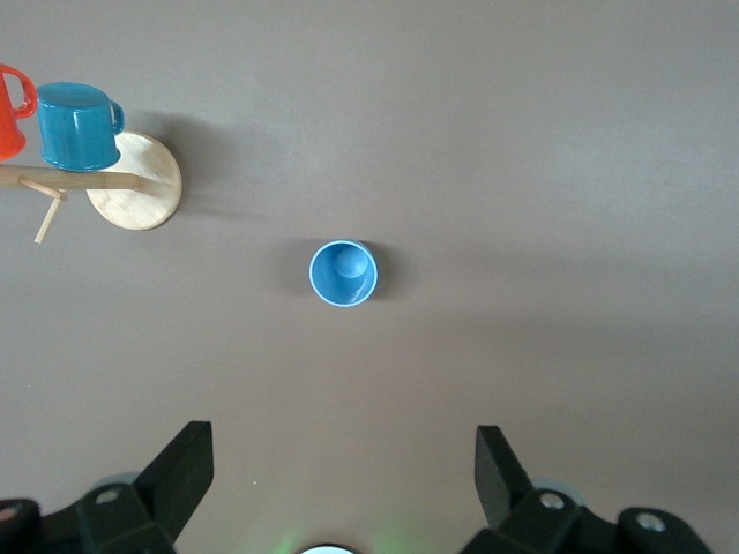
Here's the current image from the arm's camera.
How wide is the blue cup at [81, 121], so I know how far to open the claw?
1. 4.7 cm
2. 2.6 cm
3. 8.5 cm
=> 3
Need the farther of the blue cup at [81, 121] and the holder from the camera.
1. the holder
2. the blue cup
=> 1
